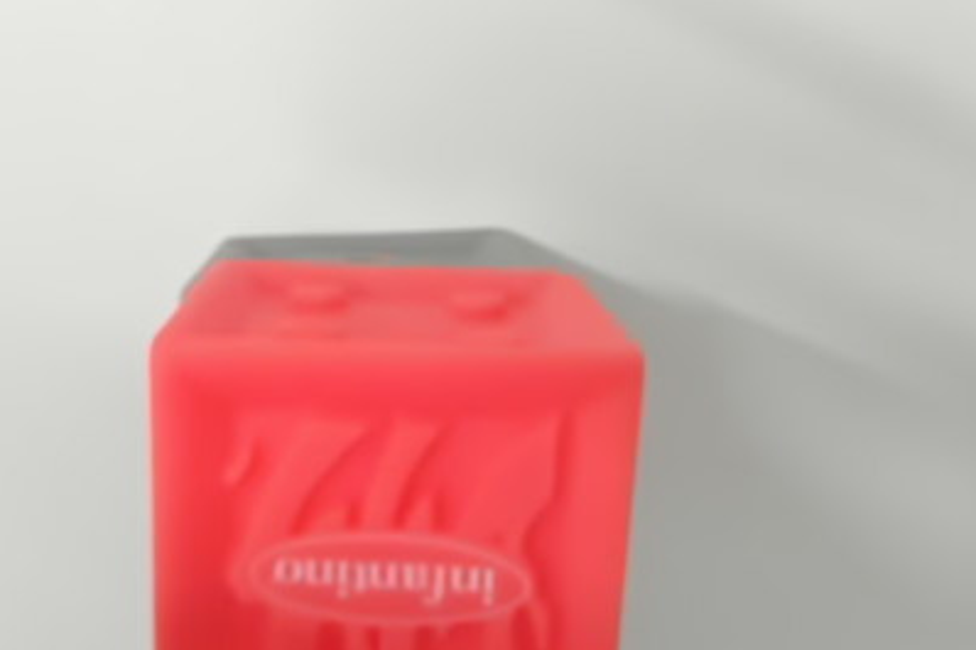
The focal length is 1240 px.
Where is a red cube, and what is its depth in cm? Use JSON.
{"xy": [398, 442], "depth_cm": 13.7}
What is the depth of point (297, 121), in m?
0.23
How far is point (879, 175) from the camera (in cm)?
23.2
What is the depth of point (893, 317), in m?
0.24
